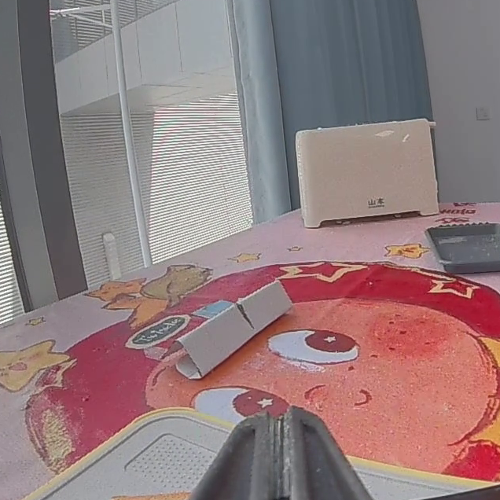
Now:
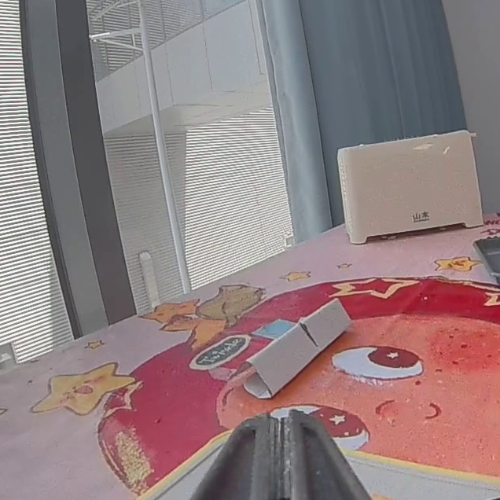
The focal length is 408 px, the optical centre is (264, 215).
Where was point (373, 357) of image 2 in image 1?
[310, 340]
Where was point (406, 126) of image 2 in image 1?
[371, 115]
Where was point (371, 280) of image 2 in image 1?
[319, 263]
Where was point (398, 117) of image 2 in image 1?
[363, 105]
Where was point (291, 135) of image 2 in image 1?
[253, 117]
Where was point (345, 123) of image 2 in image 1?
[308, 108]
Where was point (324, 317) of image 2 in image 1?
[263, 298]
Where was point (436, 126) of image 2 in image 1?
[399, 114]
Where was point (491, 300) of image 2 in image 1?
[437, 288]
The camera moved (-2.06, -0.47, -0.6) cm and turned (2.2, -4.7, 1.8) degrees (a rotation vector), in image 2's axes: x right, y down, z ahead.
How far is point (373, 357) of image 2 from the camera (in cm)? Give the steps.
In image 1: (310, 340)
Lens distortion: too large to triangulate
Estimated depth ~ 28.4 cm
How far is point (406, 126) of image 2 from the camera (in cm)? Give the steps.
In image 1: (371, 115)
Lens distortion: too large to triangulate
Estimated depth ~ 166.4 cm
